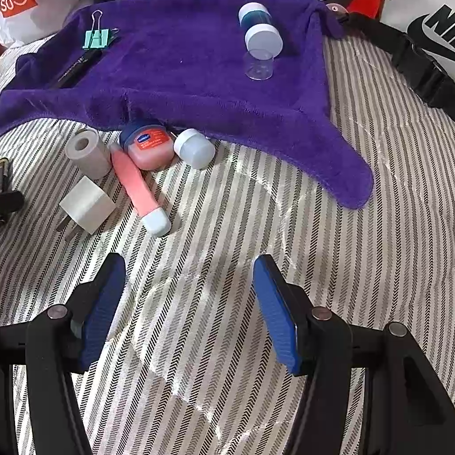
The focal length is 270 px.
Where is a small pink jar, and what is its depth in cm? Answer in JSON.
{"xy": [145, 139], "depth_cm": 19.2}
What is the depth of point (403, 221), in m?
0.15
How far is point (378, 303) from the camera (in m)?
0.13
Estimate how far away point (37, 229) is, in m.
0.20
